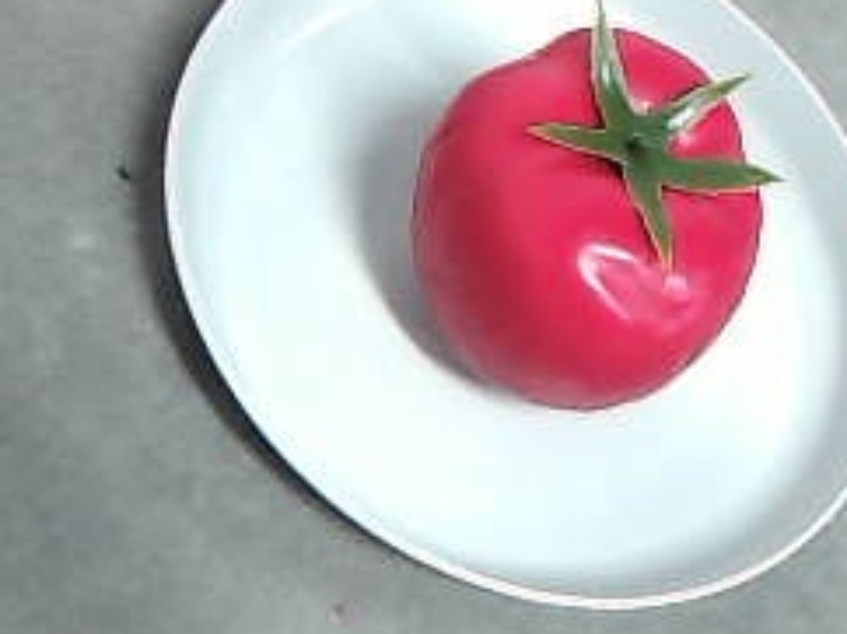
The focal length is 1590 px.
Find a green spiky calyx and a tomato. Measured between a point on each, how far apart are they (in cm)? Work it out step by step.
Green spiky calyx: pixel (631, 141), depth ≈ 33.9 cm
Tomato: pixel (586, 222), depth ≈ 33.2 cm
Difference in the image plane ≈ 2.1 cm
Depth difference = 33.9 - 33.2 = 0.7 cm
Distance = √(difference in the image plane² + depth difference²) = √(2.1² + 0.7²) = 2.2 cm
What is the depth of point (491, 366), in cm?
35.2
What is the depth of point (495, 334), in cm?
34.3
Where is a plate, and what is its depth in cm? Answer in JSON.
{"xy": [327, 64], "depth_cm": 38.8}
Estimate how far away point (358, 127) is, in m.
0.385
